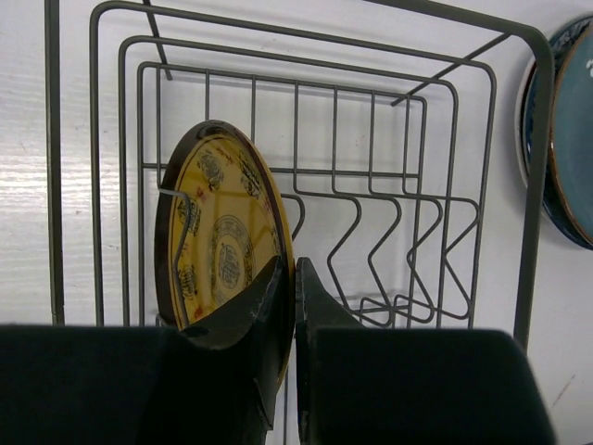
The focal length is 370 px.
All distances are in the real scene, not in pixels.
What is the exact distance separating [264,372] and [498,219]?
13.10 inches

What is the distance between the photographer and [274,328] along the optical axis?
99mm

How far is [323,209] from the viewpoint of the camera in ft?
0.944

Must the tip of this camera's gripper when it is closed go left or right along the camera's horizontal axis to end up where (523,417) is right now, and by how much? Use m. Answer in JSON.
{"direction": "right", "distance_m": 0.024}

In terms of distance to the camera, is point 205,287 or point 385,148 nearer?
point 205,287

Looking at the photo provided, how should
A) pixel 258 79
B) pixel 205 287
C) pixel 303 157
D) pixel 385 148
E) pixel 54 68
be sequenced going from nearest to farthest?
pixel 54 68, pixel 205 287, pixel 258 79, pixel 303 157, pixel 385 148

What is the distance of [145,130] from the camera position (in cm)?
24.3

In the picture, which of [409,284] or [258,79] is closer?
[258,79]

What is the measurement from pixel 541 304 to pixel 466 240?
0.123m

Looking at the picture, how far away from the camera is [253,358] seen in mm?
64

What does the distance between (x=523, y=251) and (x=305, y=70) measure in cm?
19.6

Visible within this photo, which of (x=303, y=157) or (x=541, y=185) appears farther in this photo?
(x=303, y=157)

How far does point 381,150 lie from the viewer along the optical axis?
30.1cm

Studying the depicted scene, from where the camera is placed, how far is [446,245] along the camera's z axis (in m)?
0.325

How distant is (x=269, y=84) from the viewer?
0.267 m

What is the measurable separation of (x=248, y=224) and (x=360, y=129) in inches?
6.26

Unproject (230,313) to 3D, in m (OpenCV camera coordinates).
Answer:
(-0.018, 0.022, 0.087)

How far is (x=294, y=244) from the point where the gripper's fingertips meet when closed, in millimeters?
132

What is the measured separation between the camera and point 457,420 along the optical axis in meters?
0.029

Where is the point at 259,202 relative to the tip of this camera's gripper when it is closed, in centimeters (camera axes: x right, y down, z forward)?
(-1.4, -2.7, 1.4)

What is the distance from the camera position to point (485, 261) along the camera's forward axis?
34.5 cm

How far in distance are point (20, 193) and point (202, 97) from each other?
12.8cm

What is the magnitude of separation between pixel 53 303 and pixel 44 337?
134mm

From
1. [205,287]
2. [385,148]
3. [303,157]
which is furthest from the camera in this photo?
[385,148]

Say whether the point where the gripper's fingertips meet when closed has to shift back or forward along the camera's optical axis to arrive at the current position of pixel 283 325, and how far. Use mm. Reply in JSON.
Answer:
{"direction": "back", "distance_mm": 24}

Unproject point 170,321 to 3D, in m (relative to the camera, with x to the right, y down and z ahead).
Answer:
(-0.086, 0.065, 0.231)

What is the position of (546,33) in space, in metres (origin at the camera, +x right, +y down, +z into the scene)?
(0.236, -0.182, 0.352)
